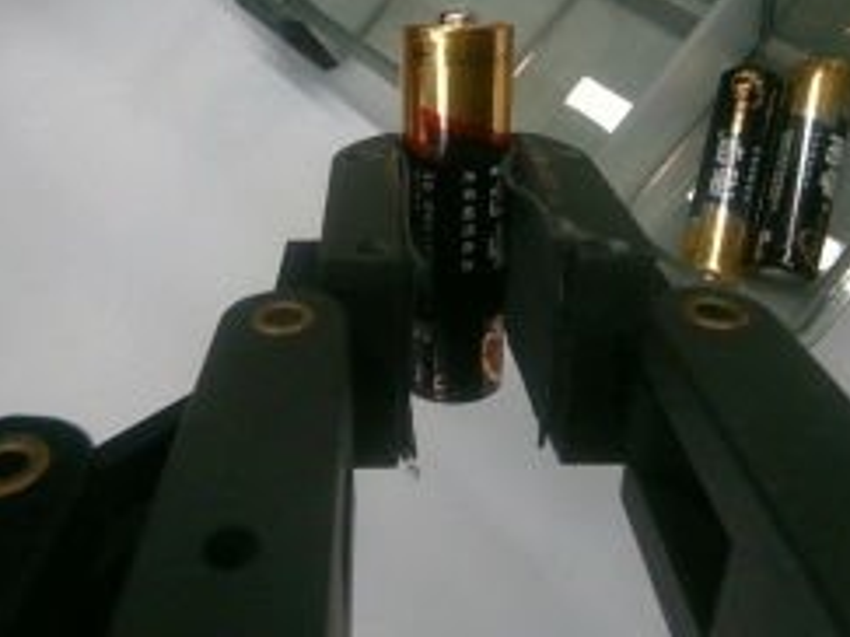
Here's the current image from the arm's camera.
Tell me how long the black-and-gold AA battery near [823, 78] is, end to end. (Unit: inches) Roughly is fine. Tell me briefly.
The estimate for the length of the black-and-gold AA battery near [823, 78] is 2 inches.
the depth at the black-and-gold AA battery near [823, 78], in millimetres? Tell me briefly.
In this image, the depth of the black-and-gold AA battery near [823, 78] is roughly 166 millimetres.
